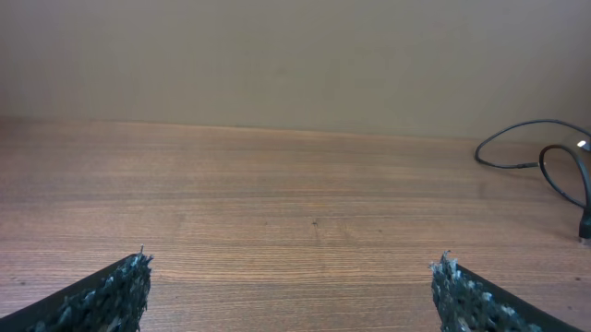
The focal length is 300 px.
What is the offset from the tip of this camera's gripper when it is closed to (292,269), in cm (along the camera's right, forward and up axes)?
(-0.3, 21.8, -7.4)

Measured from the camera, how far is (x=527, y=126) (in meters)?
0.671

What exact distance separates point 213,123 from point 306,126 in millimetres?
191

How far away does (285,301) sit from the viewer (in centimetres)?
28.0

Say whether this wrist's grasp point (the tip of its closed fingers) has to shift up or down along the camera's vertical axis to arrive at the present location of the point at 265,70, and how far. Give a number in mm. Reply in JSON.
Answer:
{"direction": "up", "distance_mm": 216}

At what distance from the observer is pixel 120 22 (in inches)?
19.97

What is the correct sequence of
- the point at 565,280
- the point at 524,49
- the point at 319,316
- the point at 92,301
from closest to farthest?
the point at 92,301 → the point at 319,316 → the point at 565,280 → the point at 524,49

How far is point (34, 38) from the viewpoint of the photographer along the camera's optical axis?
51.1cm

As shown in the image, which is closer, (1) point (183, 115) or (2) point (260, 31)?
(2) point (260, 31)

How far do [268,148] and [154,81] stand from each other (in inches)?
9.94

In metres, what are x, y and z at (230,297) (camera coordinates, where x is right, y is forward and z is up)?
(-0.062, 0.278, -0.122)

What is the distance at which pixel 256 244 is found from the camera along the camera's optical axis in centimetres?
34.0

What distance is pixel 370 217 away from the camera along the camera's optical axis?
401 millimetres

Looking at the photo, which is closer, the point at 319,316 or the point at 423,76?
the point at 319,316

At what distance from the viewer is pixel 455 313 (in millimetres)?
84

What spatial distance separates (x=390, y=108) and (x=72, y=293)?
629 mm

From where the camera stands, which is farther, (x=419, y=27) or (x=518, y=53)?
(x=518, y=53)

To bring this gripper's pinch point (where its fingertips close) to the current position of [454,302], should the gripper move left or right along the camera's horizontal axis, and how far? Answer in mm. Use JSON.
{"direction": "right", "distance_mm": 46}

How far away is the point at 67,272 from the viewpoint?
0.284 meters

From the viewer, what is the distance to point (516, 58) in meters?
0.586

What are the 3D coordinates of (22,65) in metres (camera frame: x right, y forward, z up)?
(-0.491, 0.532, 0.181)

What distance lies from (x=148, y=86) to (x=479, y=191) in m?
0.617

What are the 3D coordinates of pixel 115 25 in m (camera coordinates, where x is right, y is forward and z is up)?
(-0.310, 0.509, 0.244)

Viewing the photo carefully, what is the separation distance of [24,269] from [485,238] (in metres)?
0.514

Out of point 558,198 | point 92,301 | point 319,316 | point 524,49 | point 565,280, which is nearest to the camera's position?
point 92,301

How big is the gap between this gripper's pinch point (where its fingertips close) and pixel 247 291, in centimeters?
21.3

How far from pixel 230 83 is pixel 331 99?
0.202 m
